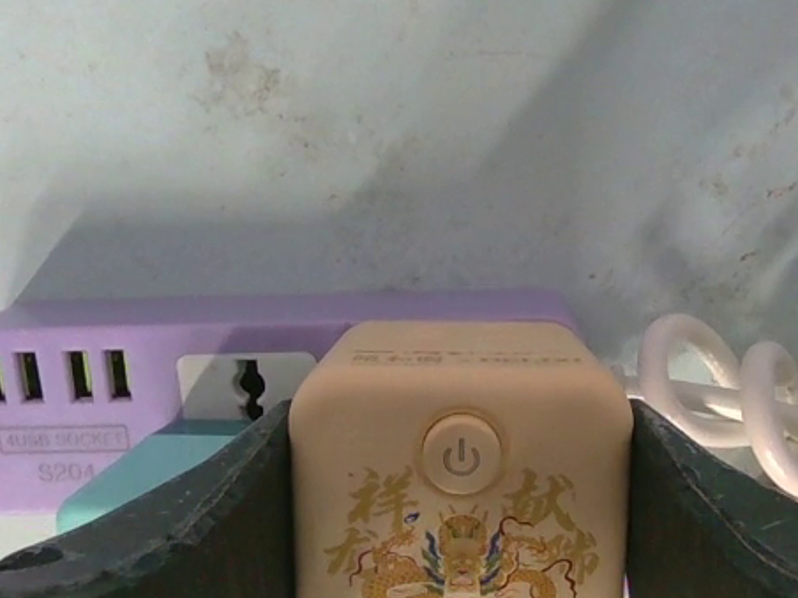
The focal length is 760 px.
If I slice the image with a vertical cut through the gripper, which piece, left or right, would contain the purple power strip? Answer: left
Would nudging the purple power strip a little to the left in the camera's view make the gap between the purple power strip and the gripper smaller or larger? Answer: larger
